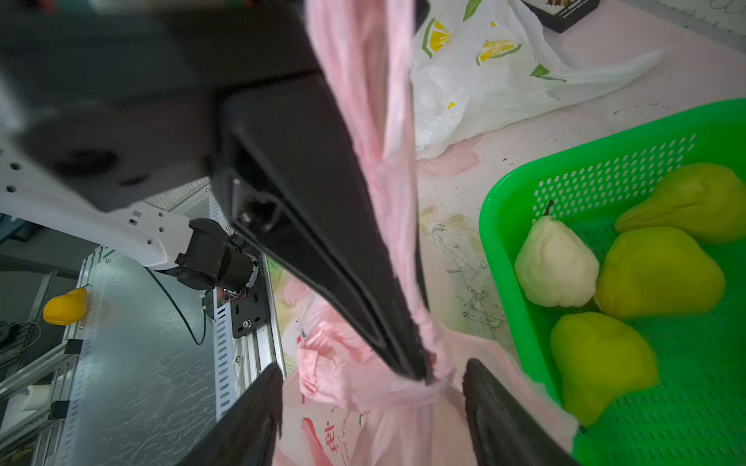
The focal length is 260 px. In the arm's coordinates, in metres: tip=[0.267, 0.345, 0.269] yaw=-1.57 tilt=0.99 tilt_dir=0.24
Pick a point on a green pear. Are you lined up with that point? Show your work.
Green pear: at (604, 356)
Spot straight below the gripper: (442, 376)
Offset right in the picture ≈ 0.137 m
Offset up in the picture ≈ 0.015 m
Picture right, in the arm's axes = (cos(yaw), sin(yaw)) = (cos(-1.57), sin(-1.57)) = (0.001, -1.000)
Picture up, in the arm's axes = (-sin(yaw), cos(yaw)) = (1.000, 0.001)
Move = offset right * picture right + offset up * picture up = 0.137 * (0.001, -1.000) + 0.015 * (1.000, 0.001) = (0.015, -0.137) m
Target = tip + move = (0.267, 0.345) + (0.015, -0.137) = (0.282, 0.208) m
Length of the move = sqrt(0.015^2 + (-0.137)^2) = 0.138 m
Lined up (within 0.02 m)? 0.138 >= 0.02, so no
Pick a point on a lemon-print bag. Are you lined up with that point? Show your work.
Lemon-print bag: at (490, 76)
Spot straight below the gripper: (442, 376)
Offset right in the picture ≈ 0.112 m
Offset up in the picture ≈ 0.340 m
Picture right, in the arm's axes = (cos(yaw), sin(yaw)) = (cos(-1.57), sin(-1.57)) = (0.001, -1.000)
Picture up, in the arm's axes = (-sin(yaw), cos(yaw)) = (1.000, 0.001)
Move = offset right * picture right + offset up * picture up = 0.112 * (0.001, -1.000) + 0.340 * (1.000, 0.001) = (0.340, -0.112) m
Target = tip + move = (0.267, 0.345) + (0.340, -0.112) = (0.607, 0.233) m
Length of the move = sqrt(0.340^2 + (-0.112)^2) = 0.358 m
Lined up (within 0.02 m)? 0.358 >= 0.02, so no
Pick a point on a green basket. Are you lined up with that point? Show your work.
Green basket: at (666, 429)
Spot straight below the gripper: (442, 376)
Offset right in the picture ≈ 0.185 m
Offset up in the picture ≈ -0.035 m
Picture right, in the arm's axes = (cos(yaw), sin(yaw)) = (cos(-1.57), sin(-1.57)) = (0.001, -1.000)
Picture up, in the arm's axes = (-sin(yaw), cos(yaw)) = (1.000, 0.001)
Move = offset right * picture right + offset up * picture up = 0.185 * (0.001, -1.000) + (-0.035) * (1.000, 0.001) = (-0.035, -0.185) m
Target = tip + move = (0.267, 0.345) + (-0.035, -0.185) = (0.232, 0.160) m
Length of the move = sqrt((-0.035)^2 + (-0.185)^2) = 0.188 m
Lined up (within 0.02 m)? 0.188 >= 0.02, so no
